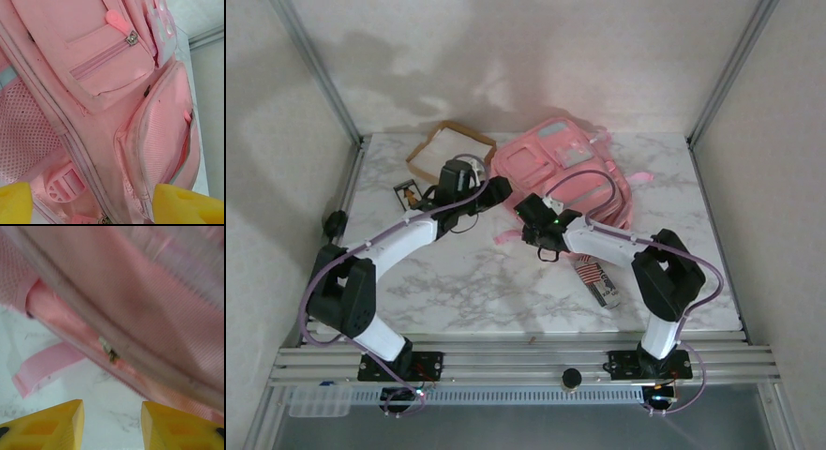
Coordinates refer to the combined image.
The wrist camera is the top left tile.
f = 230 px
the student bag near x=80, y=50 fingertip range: 0.123 m
